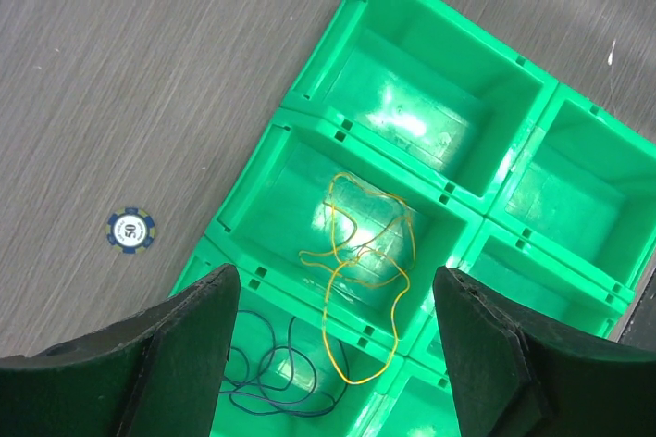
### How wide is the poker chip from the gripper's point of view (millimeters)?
41

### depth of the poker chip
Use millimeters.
344

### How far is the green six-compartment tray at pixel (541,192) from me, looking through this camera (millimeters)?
386

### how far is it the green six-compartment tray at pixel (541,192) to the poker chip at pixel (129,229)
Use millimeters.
380

